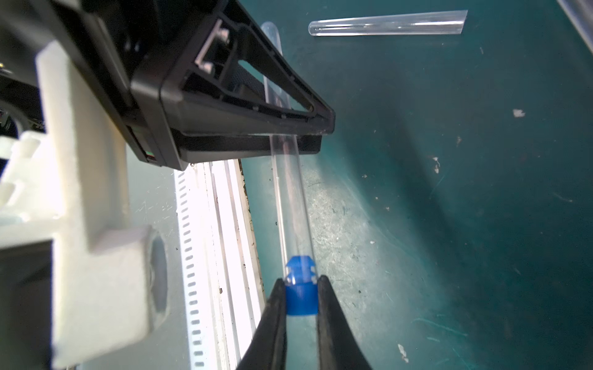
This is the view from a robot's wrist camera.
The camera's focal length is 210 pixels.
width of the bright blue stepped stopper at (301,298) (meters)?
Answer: About 0.013 m
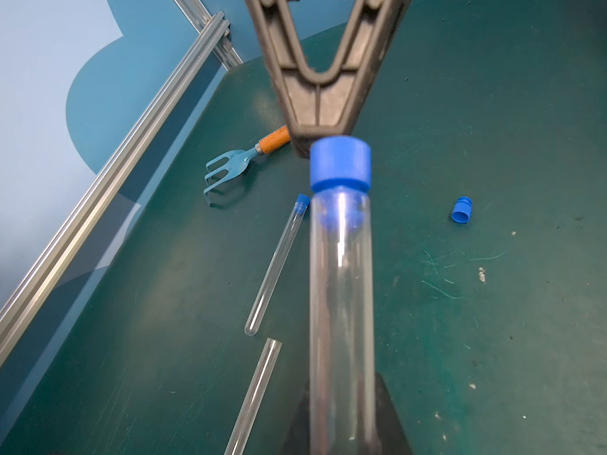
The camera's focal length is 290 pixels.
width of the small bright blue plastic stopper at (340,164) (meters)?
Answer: About 0.015 m
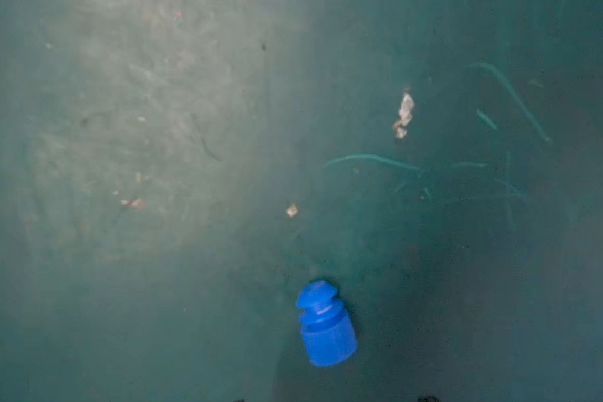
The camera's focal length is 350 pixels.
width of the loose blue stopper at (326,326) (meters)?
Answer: About 0.016 m
